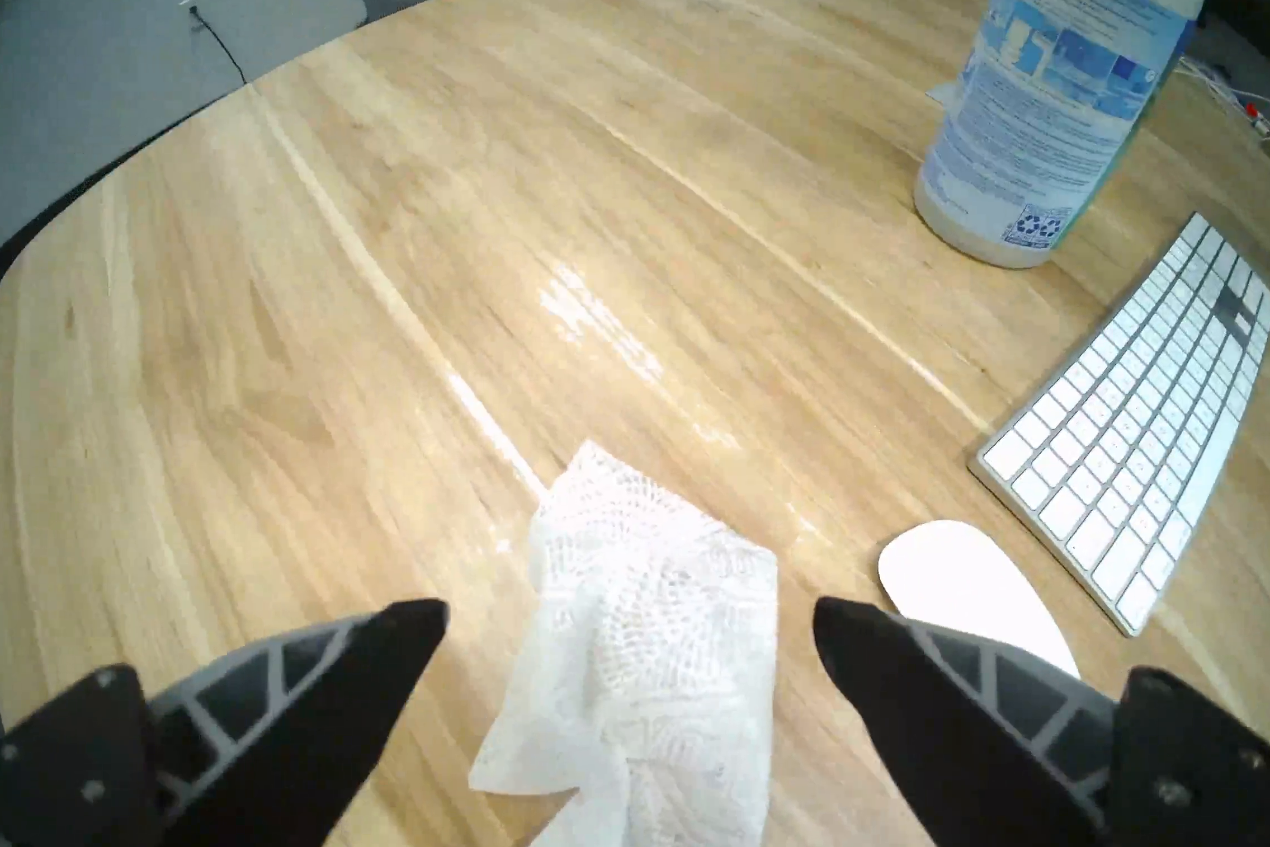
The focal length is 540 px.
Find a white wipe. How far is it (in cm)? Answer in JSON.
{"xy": [641, 685], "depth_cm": 20.1}
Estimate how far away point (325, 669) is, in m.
0.073
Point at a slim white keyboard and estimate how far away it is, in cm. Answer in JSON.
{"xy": [1108, 465], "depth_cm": 24.5}
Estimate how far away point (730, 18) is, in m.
0.480
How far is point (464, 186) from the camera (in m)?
0.348
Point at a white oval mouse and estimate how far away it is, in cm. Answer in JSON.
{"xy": [944, 573], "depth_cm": 21.6}
